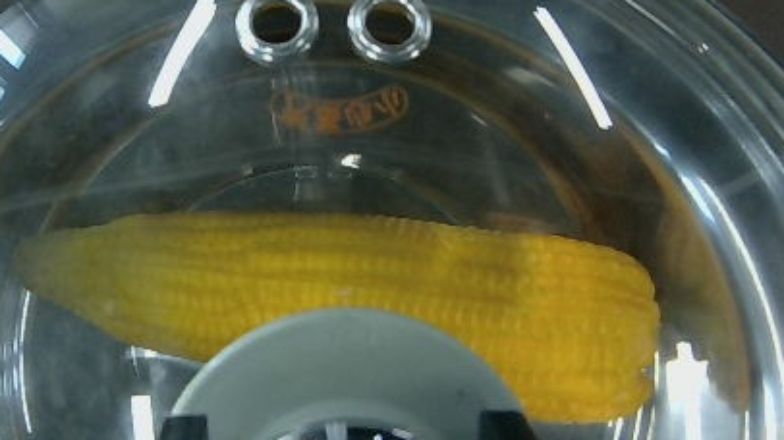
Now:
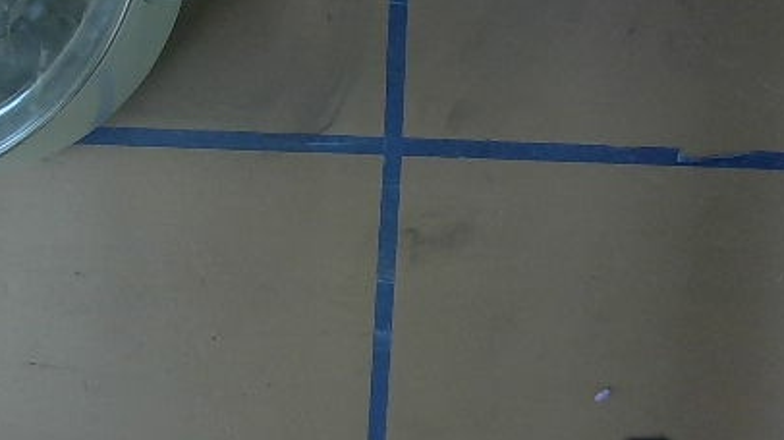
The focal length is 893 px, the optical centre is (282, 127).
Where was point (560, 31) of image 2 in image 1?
out of view
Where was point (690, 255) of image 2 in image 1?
out of view
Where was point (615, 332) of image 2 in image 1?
out of view
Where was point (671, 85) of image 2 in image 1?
out of view
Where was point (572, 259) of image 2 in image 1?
out of view
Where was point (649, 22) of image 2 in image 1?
out of view
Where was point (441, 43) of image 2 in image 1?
out of view
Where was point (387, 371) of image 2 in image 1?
out of view
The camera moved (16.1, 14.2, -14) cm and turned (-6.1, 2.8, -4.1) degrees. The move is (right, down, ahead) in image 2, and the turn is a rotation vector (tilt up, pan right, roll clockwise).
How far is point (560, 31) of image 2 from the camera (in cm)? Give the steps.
Same point in image 1: out of view, so can't triangulate
Depth ≈ 47.5 cm
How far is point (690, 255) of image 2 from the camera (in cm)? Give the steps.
Same point in image 1: out of view, so can't triangulate
Depth ≈ 48.3 cm
